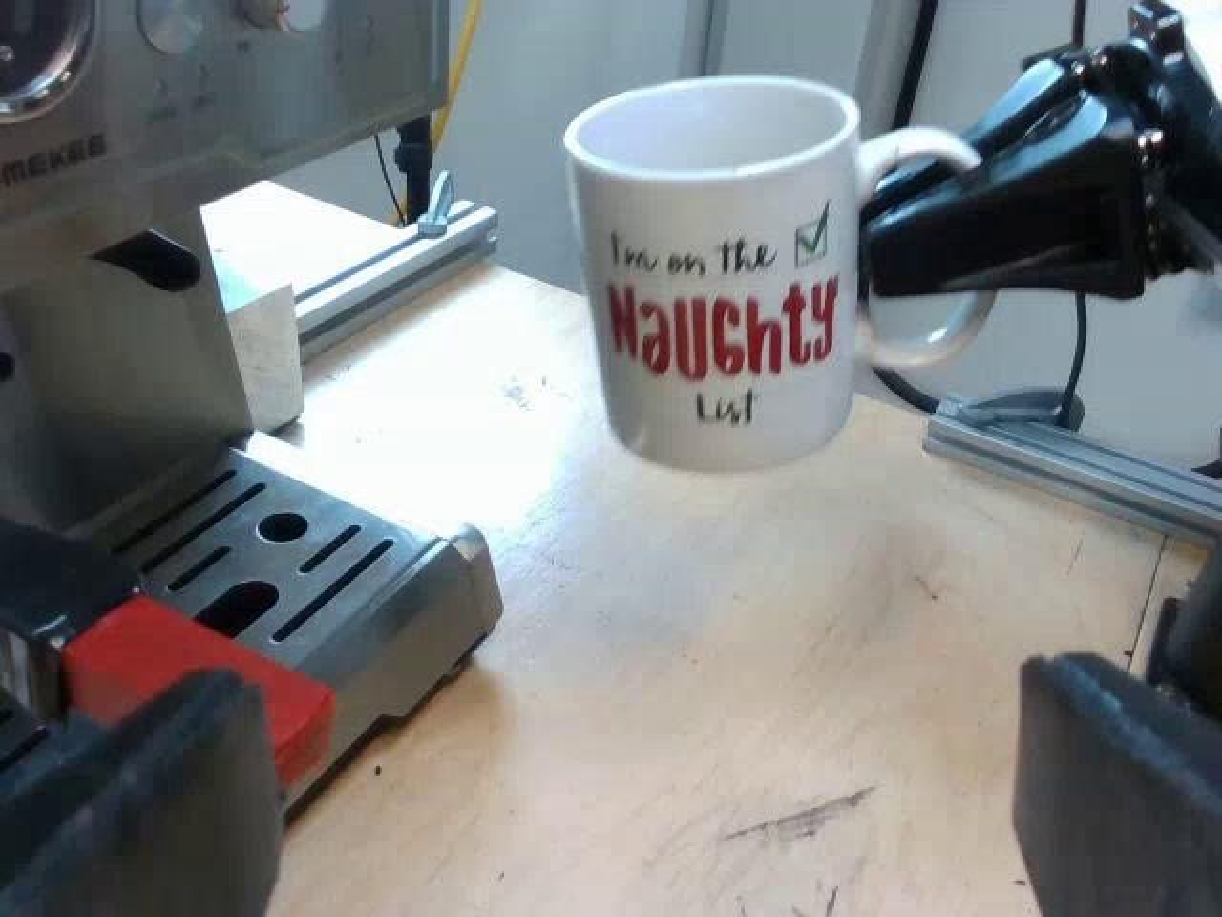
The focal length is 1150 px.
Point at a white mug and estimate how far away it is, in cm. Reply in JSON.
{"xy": [718, 190], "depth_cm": 28.9}
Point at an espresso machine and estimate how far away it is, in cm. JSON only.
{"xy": [146, 109], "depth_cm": 26.3}
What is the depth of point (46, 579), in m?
0.218
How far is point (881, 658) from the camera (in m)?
0.515
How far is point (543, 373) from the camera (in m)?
0.683
